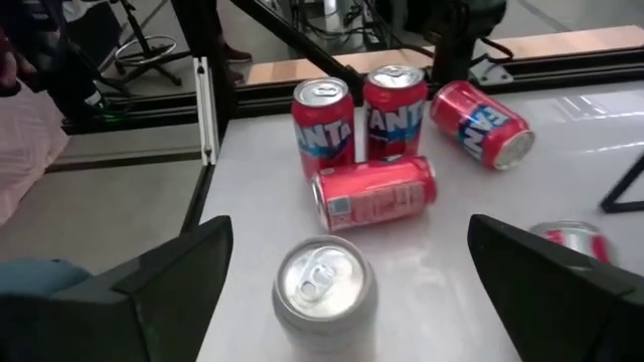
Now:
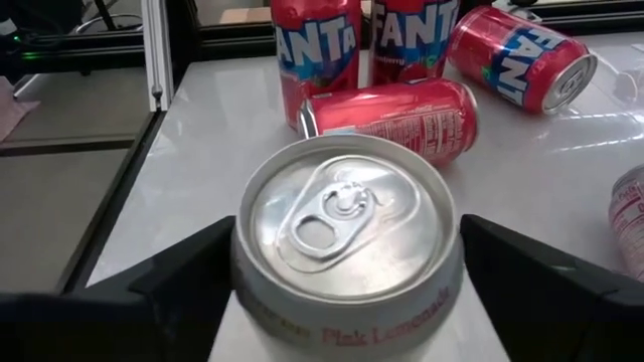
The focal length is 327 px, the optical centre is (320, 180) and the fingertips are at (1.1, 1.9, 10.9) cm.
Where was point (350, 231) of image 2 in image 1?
[323, 289]
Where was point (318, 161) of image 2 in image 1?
[314, 247]
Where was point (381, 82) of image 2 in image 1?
[372, 150]
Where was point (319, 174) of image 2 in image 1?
[312, 258]
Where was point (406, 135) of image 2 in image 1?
[384, 200]
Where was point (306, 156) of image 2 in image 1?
[307, 245]
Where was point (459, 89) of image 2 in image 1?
[423, 165]
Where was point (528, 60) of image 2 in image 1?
[483, 132]
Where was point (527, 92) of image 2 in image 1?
[483, 154]
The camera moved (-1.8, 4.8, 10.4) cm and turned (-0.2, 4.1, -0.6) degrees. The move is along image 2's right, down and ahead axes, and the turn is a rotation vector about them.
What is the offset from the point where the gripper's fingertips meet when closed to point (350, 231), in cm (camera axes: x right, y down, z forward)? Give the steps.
Same point in image 1: (323, 289)
Lens distortion: small
Without the rotation = (323, 289) rotated by (0.2, -4.1, 0.6) degrees = (298, 288)
Shift in y = 288 - 231 = 57 px
Pixels from centre = 288 - 180 = 108 px
Depth = (focal length · move down - pixels from centre · move ahead) / shift = (327 · 4.8 - 108 · 10.4) / 57 = (1569.6 - 1123.2) / 57 = 446.4 / 57 = 7.8 cm
Right of the camera = (x - centre x) · depth / focal length = (350 - 320) · 7.8 / 327 = 0.7 cm
Down from the camera = (y - centre y) · depth / focal length = (231 - 180) · 7.8 / 327 = 1.2 cm
From the fingertips = (right, down, depth) - fingertips = (0.7, 1.2, 7.8) - (1.1, 1.9, 10.9) = (-0.4, -0.7, -3.1) cm
Between the fingers? maybe
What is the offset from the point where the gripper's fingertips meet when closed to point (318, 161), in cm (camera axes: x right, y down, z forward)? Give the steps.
Same point in image 1: (314, 247)
Lens distortion: small
Without the rotation = (314, 247) rotated by (0.2, -4.1, 0.6) degrees = (290, 246)
Shift in y = 246 - 161 = 85 px
Pixels from centre = 246 - 180 = 66 px
Depth = (focal length · move down - pixels from centre · move ahead) / shift = (327 · 4.8 - 66 · 10.4) / 85 = (1569.6 - 686.4) / 85 = 883.2 / 85 = 10.4 cm
Right of the camera = (x - centre x) · depth / focal length = (318 - 320) · 10.4 / 327 = -0.1 cm
Down from the camera = (y - centre y) · depth / focal length = (161 - 180) · 10.4 / 327 = -0.6 cm
From the fingertips = (right, down, depth) - fingertips = (-0.1, -0.6, 10.4) - (1.1, 1.9, 10.9) = (-1.2, -2.5, -0.5) cm
Between the fingers? no
